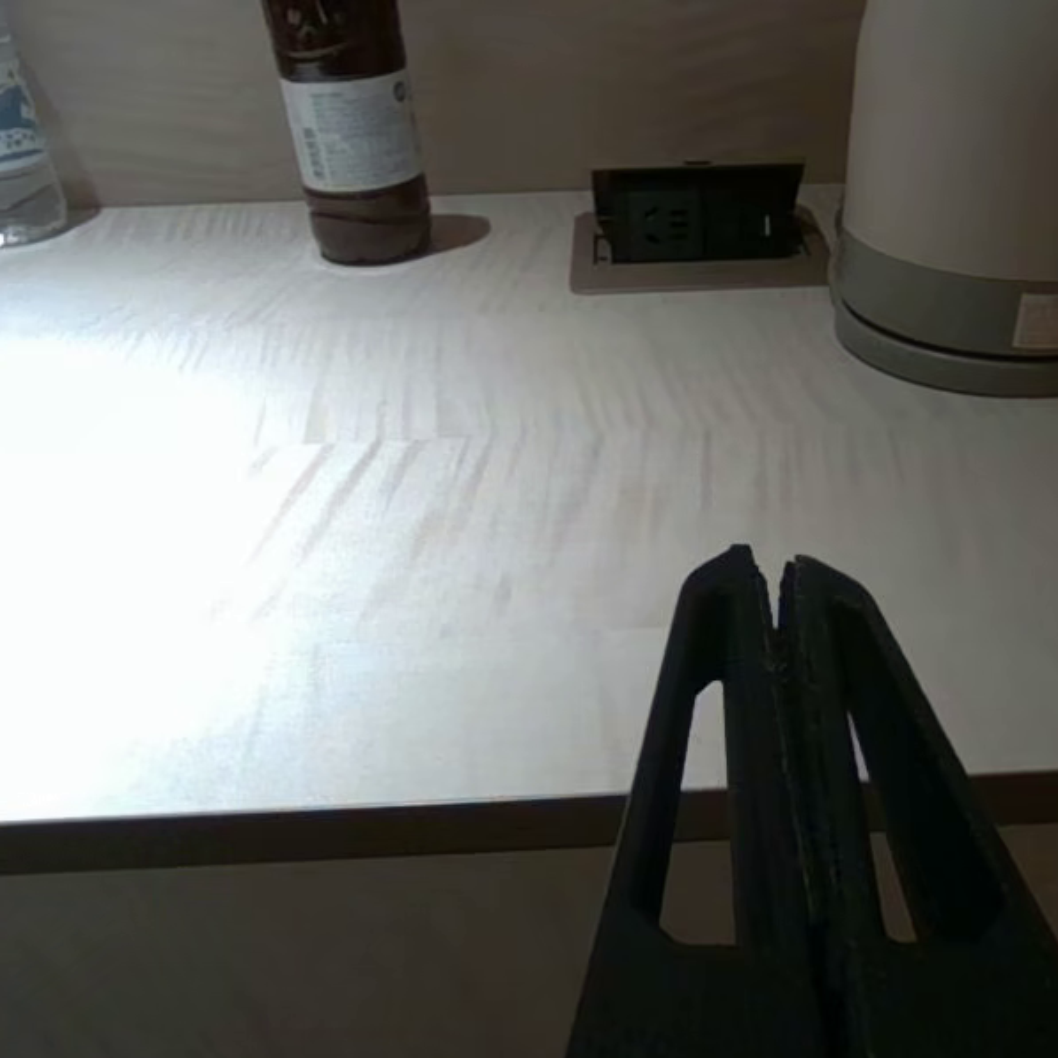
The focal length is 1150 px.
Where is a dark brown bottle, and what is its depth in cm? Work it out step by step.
Pixel: (328, 55)
Endpoints: (293, 136), (412, 116)
Size in the image = sqrt((412 - 293)^2 + (136 - 116)^2) = 121 px
Real size ≈ 5.9 cm
Depth = focal length * real size / size in the image = 1150 * 5.9 / 121 = 56.1 cm
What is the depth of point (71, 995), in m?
0.32
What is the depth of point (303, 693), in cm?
32.3
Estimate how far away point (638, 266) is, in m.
0.59
